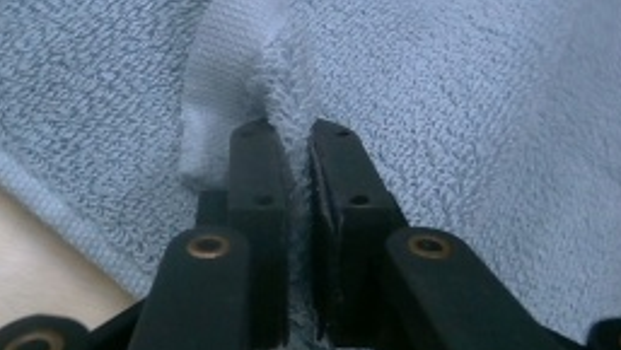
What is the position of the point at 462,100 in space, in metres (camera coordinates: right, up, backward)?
(0.046, 0.023, -0.166)

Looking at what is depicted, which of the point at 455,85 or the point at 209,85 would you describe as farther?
the point at 455,85

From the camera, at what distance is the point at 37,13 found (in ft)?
0.385

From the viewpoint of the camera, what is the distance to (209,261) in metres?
0.068

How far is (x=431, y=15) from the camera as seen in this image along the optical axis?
182mm

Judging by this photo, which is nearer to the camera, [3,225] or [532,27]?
[3,225]

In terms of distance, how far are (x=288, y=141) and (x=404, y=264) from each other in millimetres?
43

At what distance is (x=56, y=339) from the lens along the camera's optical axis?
5.7 cm

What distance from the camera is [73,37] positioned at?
11.8 centimetres

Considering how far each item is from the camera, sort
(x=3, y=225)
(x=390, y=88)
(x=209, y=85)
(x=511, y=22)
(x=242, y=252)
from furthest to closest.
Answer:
(x=511, y=22) → (x=390, y=88) → (x=209, y=85) → (x=3, y=225) → (x=242, y=252)

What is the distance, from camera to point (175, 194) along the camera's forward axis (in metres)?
0.105

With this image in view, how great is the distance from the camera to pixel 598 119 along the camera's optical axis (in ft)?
0.678

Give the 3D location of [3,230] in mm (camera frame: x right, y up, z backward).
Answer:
(-56, -10, -90)

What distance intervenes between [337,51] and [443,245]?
0.092 m

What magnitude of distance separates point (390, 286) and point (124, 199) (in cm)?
5.5

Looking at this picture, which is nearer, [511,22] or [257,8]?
[257,8]

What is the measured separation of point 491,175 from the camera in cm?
15.7

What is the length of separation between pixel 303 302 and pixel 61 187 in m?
0.050

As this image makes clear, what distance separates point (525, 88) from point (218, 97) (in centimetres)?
11.4

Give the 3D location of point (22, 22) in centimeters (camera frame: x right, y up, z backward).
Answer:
(-6.8, 3.6, -11.5)

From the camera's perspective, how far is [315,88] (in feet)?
0.433

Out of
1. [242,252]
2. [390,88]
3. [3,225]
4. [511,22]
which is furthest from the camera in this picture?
[511,22]
